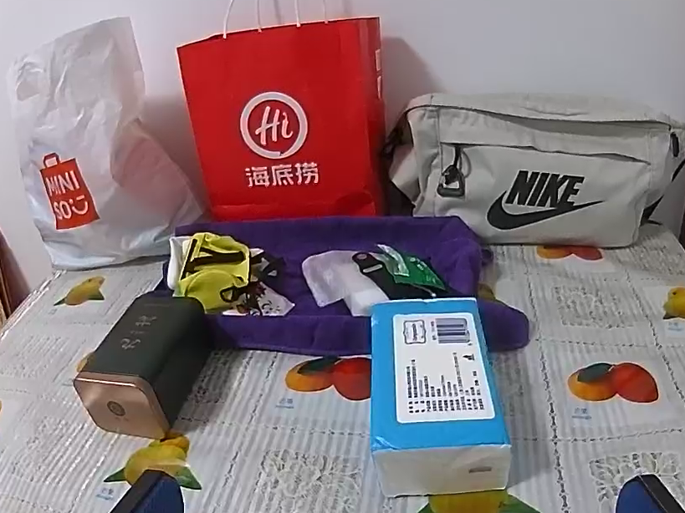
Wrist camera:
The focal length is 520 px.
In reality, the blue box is 8.6 centimetres wide.
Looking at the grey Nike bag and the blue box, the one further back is the grey Nike bag.
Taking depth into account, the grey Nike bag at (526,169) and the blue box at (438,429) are 37.3 centimetres apart.
